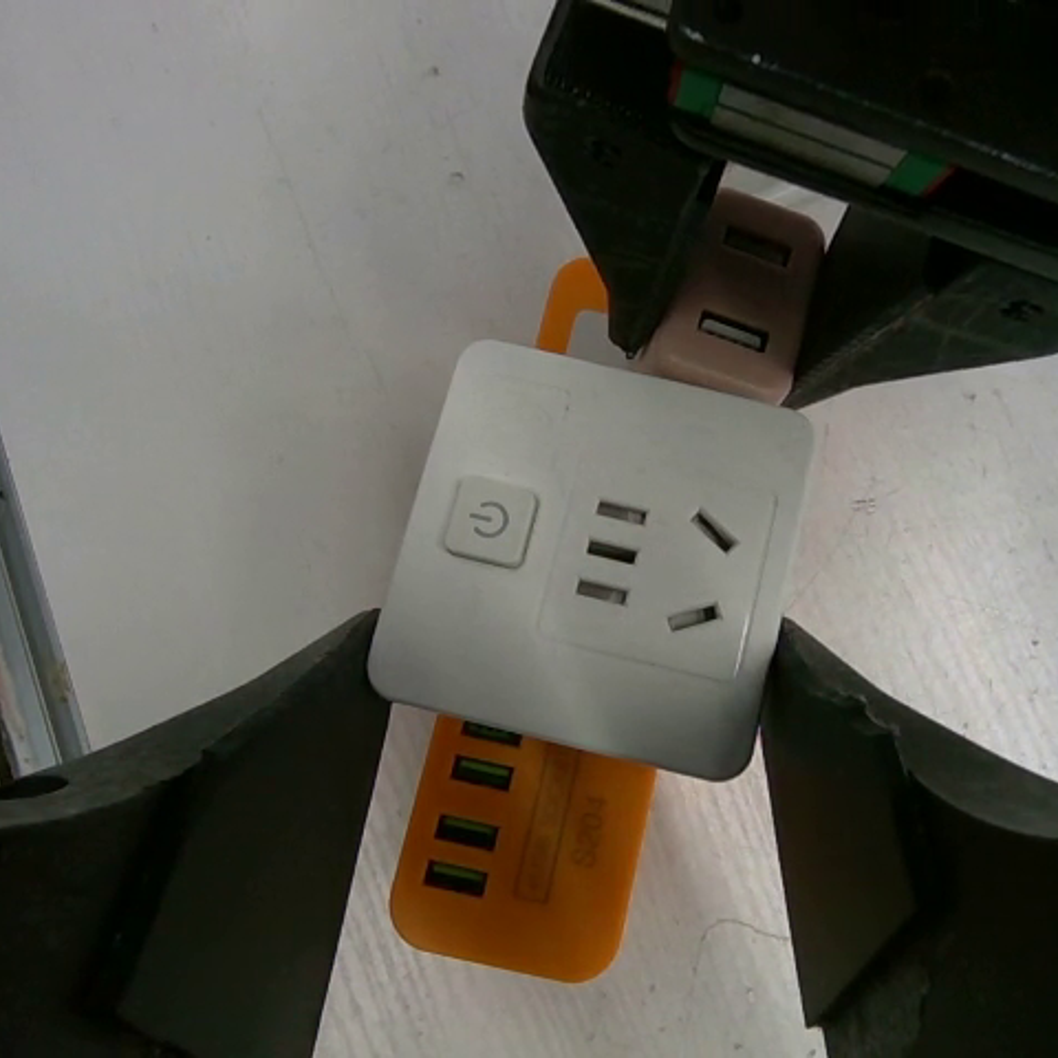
Input: Looking at the white charger plug @ (589, 589), how wide is it? Report lengths in centimetres. Tell me briefly.
Output: Maybe 5.7cm.
Input: Length of the straight line joining the white charger plug @ (589, 589) and the orange power strip @ (514, 876)? Report lengths in centimetres. Tell me briefly.
Output: 6.4cm or so.
